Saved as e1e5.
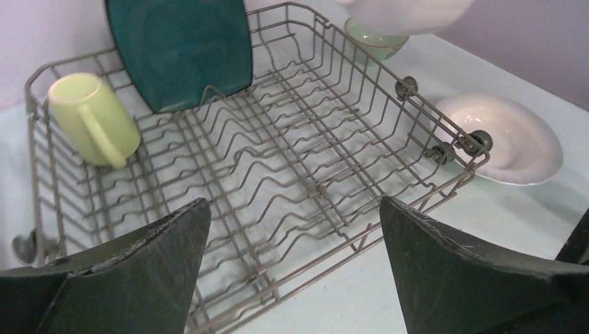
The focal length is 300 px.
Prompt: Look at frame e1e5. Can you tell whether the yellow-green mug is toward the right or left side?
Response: left

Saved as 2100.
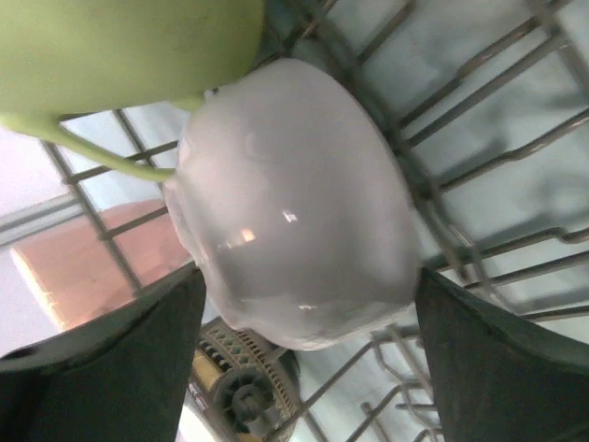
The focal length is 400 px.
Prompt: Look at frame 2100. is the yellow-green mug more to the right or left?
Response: left

